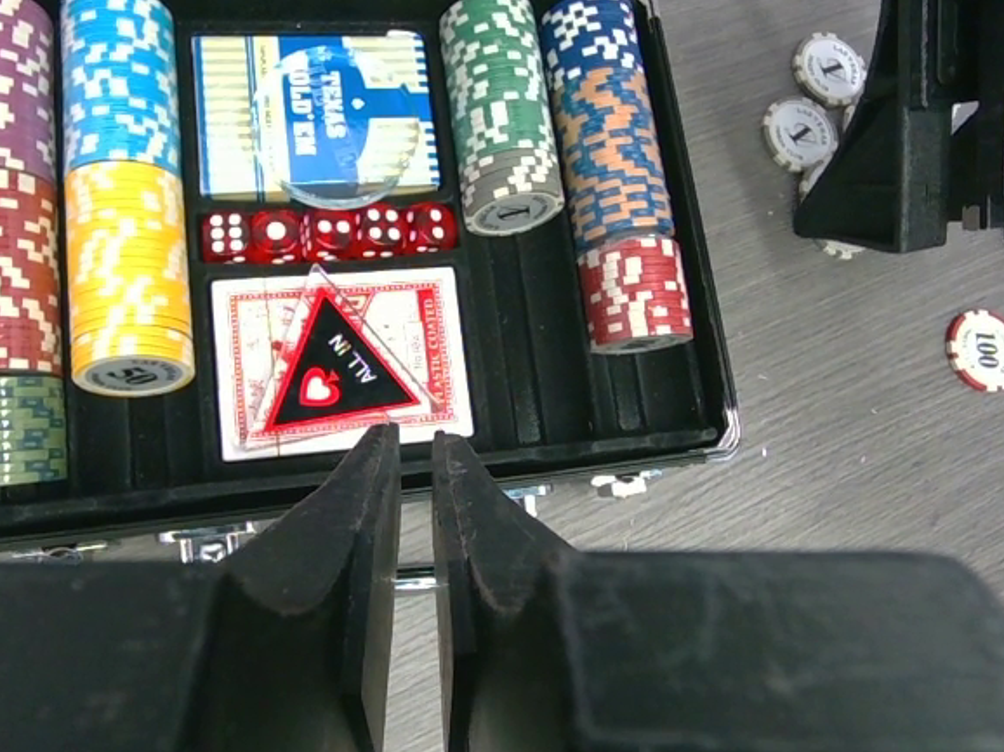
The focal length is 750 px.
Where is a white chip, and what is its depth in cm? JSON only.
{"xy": [985, 351], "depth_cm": 35.5}
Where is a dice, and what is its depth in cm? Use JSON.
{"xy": [428, 216], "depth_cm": 29.0}
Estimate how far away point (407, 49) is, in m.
0.301
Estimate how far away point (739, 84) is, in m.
0.363
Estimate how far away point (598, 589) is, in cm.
3.3
